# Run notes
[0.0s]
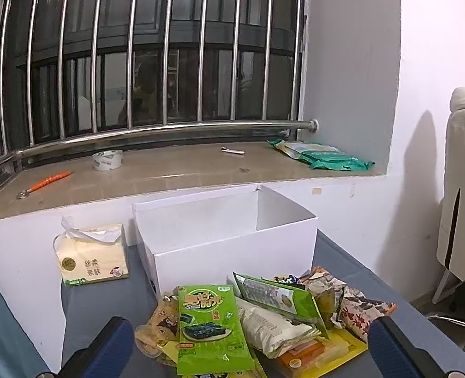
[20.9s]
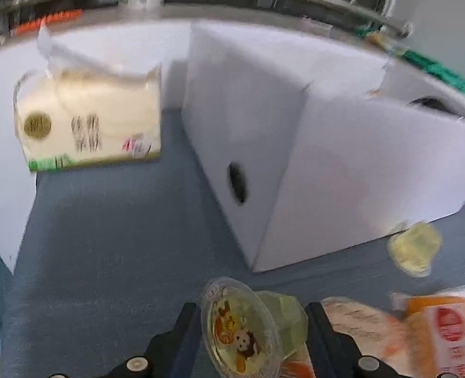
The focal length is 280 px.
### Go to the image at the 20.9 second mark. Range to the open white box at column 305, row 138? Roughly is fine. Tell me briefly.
Approximately 11 cm.

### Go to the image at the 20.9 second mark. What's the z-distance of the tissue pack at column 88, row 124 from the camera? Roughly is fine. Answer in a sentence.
That's 21 cm.

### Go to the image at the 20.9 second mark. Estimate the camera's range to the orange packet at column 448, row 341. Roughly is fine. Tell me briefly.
About 12 cm from the camera.

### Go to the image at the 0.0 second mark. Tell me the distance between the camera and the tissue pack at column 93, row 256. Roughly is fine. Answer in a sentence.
The tissue pack at column 93, row 256 sits about 45 cm away.

